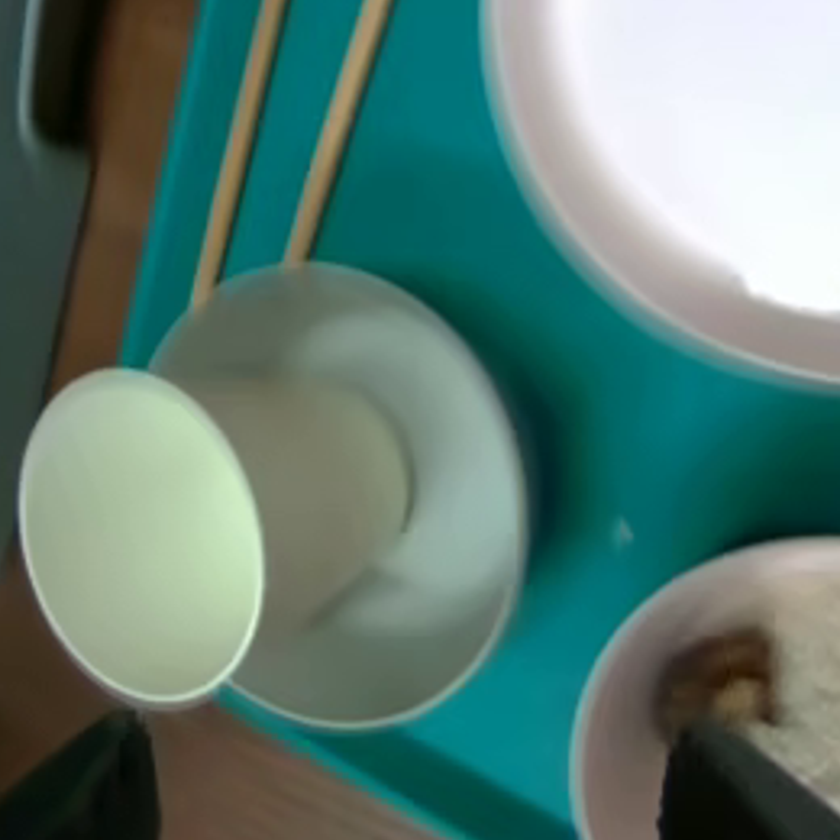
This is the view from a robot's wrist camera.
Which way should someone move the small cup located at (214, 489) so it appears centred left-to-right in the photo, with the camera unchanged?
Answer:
Right.
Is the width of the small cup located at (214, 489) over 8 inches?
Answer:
Nope.
